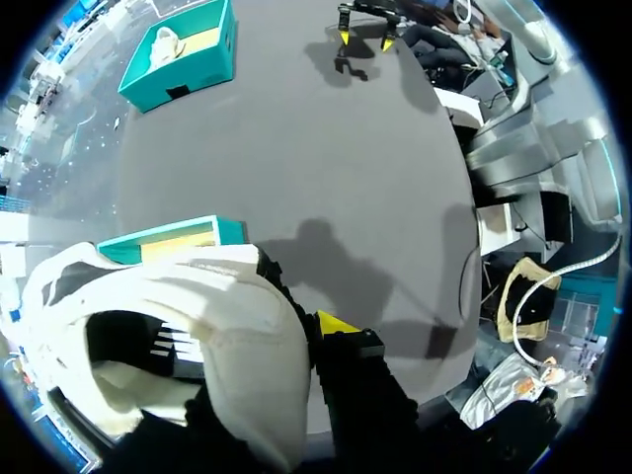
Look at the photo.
Query: Estimate depth: the surface at (x=330, y=210).
A: 14.7 cm B: 42.6 cm C: 25.0 cm
Result: B
Query: camera to the surface at (x=476, y=143) distance pls
A: 61.8 cm B: 17.1 cm C: 32.5 cm
Result: A
Query: I need to know if the surface at (x=186, y=192) is closer than 22 cm to the camera.
A: No B: Yes
Result: A
Query: What is the depth value of the surface at (x=393, y=209)?
A: 190.9 cm B: 91.1 cm C: 43.5 cm
Result: C
Query: Could you estimate how far the surface at (x=425, y=185) is from the camera?
A: 44.1 cm B: 89.1 cm C: 363.1 cm D: 179.8 cm
Result: A
Query: I'd like the distance from the camera to the surface at (x=288, y=118).
A: 42.3 cm B: 87.8 cm
Result: A
Query: Give me the range from the camera to the surface at (x=218, y=214).
A: 40.9 cm B: 57.7 cm
Result: A
Query: How far from the surface at (x=393, y=209) is the surface at (x=330, y=210)?
A: 23.2 cm B: 60.1 cm C: 37.3 cm D: 14.4 cm
Result: D
